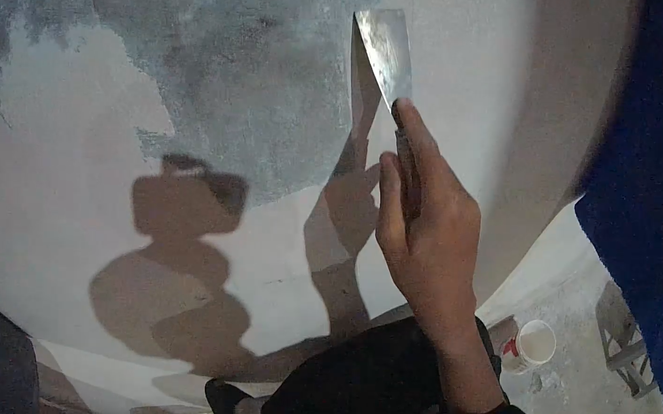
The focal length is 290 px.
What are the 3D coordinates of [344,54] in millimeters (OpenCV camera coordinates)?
(8, -111, 190)

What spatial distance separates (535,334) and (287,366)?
36.78 inches

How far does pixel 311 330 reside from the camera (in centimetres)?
47.2

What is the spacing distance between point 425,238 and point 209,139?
171 mm

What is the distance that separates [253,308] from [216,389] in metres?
0.325

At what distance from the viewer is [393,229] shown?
18.5 cm

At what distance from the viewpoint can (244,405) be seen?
0.436 meters

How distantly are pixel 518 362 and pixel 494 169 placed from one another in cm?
94.0

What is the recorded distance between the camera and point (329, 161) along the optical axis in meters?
0.252

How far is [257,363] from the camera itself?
0.514m

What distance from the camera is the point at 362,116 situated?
0.231 m

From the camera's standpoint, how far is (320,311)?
1.425 ft

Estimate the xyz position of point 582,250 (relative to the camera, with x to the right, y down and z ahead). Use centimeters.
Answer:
(115.2, 17.6, 94.9)

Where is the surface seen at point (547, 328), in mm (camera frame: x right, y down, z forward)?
(815, 445, 796)

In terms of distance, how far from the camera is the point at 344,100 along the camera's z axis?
21.6cm

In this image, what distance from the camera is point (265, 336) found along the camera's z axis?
0.451 meters

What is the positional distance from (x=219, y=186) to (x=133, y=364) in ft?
1.585
